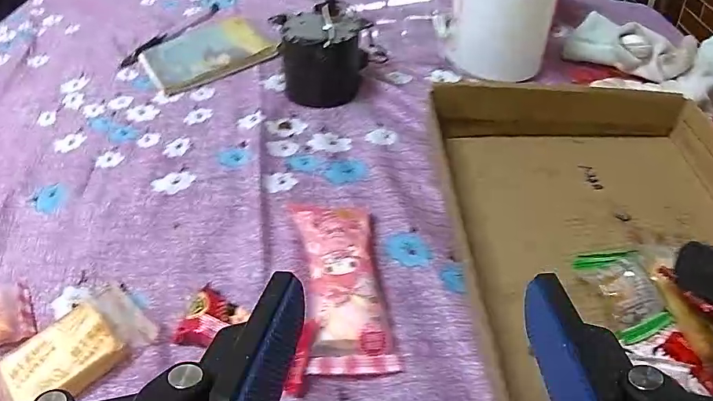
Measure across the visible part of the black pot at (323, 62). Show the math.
True span ≈ 6.6 cm
Edge pixels: (279, 53), (368, 34)
Apparent span = √((368 - 279)² + (53 - 34)²) = 91 px
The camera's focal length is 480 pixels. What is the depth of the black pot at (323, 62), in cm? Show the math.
Depth = focal length · true span / apparent span = 480 · 6.6 / 91 = 34.8 cm
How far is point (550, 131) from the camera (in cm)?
32.6
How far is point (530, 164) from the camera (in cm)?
30.3
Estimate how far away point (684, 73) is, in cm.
38.5
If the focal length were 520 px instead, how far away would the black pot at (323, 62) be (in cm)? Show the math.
Depth = focal length · true span / apparent span = 520 · 6.6 / 91 = 37.7 cm
